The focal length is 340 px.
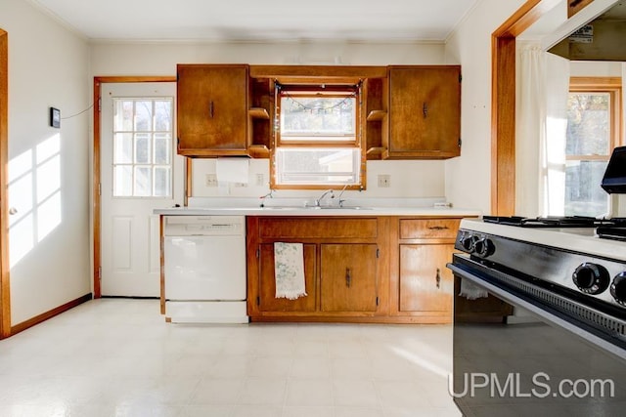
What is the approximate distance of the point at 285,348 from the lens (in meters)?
2.28

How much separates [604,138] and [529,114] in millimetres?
1175

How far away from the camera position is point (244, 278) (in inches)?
104

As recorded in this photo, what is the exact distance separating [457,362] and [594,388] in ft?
2.07

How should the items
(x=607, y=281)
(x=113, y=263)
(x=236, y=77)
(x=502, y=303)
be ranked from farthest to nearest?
(x=113, y=263) > (x=236, y=77) > (x=502, y=303) > (x=607, y=281)

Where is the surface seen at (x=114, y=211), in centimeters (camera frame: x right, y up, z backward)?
(-193, -3, -336)

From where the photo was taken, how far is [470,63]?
274 centimetres

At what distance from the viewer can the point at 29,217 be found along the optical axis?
8.68ft

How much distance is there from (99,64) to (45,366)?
2.72 metres

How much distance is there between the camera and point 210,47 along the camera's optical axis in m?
3.30

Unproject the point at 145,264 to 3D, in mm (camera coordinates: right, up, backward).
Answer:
(-1633, -543, -3348)

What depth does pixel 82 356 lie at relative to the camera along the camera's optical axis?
2150mm

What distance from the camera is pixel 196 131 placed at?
114 inches

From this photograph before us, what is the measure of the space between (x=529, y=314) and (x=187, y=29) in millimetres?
3365

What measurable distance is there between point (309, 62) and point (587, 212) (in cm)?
290

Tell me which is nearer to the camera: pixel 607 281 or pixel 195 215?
pixel 607 281

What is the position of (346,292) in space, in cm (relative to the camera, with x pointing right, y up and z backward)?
(26, -64, -263)

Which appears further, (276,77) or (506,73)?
(276,77)

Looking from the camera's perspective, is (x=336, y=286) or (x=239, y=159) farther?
(x=239, y=159)

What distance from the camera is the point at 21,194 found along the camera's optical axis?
2564 millimetres

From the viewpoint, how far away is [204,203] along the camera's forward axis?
330 centimetres

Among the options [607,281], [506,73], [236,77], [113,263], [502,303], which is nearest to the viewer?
[607,281]

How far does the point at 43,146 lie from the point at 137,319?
5.23 feet
